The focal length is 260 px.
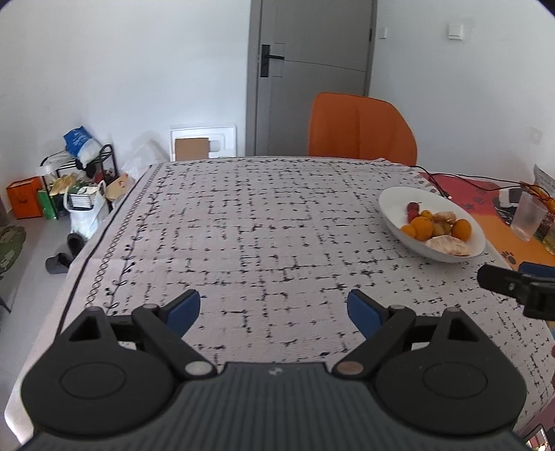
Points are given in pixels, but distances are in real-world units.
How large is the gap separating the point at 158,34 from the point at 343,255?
70.81 inches

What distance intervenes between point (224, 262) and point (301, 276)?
94 mm

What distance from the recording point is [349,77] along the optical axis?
5.113 ft

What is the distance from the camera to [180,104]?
1519mm

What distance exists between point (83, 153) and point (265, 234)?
5.631ft

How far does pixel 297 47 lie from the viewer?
1.394 m

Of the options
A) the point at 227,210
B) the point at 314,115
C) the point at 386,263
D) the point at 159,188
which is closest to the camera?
the point at 386,263

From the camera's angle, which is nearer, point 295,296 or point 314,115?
point 295,296

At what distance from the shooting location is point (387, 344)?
68 millimetres

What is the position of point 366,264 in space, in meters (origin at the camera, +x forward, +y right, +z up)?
(0.321, 0.119, -0.043)

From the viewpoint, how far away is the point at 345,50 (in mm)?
1435

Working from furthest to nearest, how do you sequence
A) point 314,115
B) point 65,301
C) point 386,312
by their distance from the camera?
1. point 314,115
2. point 65,301
3. point 386,312

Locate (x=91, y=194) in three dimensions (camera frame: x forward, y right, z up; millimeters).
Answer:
(1306, -1156, 236)

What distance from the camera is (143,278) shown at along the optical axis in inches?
10.85

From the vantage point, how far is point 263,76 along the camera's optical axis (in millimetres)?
1492

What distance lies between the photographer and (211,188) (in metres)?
0.463

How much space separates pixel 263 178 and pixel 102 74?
67.54 inches

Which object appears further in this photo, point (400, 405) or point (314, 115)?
point (314, 115)

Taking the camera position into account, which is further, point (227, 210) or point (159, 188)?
point (159, 188)

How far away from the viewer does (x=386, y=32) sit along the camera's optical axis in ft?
4.004

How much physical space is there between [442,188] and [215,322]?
2.095 ft

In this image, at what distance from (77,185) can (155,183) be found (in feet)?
4.706

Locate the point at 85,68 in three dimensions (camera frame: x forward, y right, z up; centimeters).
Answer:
(117.0, -135.1, 116.5)
